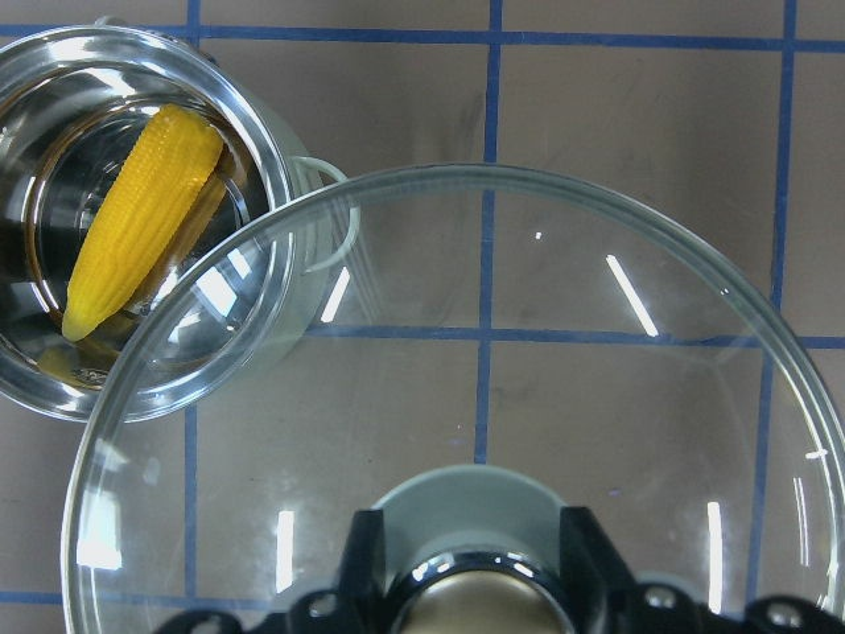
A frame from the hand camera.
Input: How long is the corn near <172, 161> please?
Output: 17.9 cm
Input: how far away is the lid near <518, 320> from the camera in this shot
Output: 50.0 cm
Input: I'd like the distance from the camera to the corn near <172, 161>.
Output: 40.1 cm
